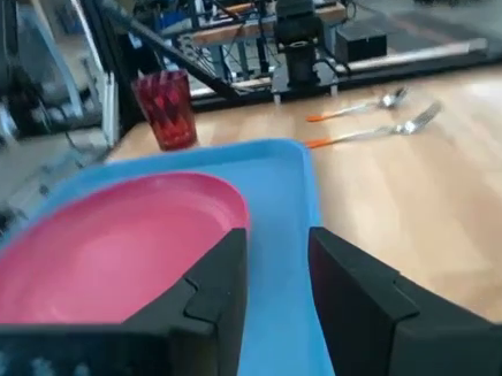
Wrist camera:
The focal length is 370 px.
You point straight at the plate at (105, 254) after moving 16 centimetres to the left and 15 centimetres down.
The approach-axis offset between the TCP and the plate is 24 centimetres.
